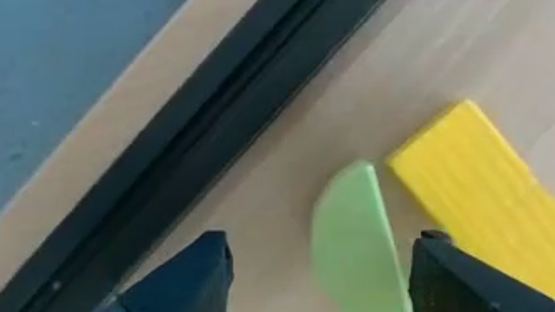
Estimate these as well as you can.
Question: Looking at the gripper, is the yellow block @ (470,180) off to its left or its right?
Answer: right

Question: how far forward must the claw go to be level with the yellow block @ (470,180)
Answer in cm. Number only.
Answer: 2.5

